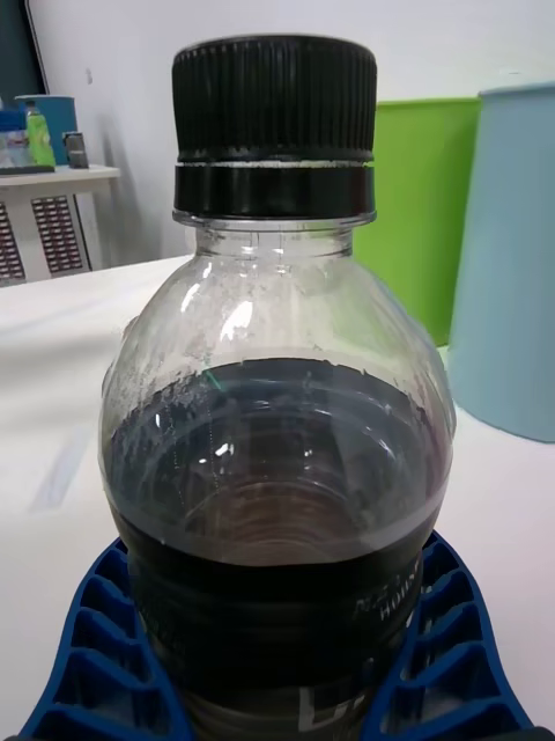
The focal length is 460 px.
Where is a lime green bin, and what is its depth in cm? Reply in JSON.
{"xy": [422, 163], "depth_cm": 37.6}
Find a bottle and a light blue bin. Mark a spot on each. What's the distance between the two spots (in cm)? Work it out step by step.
Bottle: pixel (37, 130), depth ≈ 146.4 cm
Light blue bin: pixel (502, 356), depth ≈ 31.7 cm
Offset across the image ≈ 121.3 cm
Depth offset = 146.4 − 31.7 = 114.7 cm
Distance = √(offset across the image² + depth offset²) = √(121.3² + 114.7²) = 166.9 cm
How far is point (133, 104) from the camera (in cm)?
151.2
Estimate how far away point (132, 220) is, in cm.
193.2
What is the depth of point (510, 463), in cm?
30.3
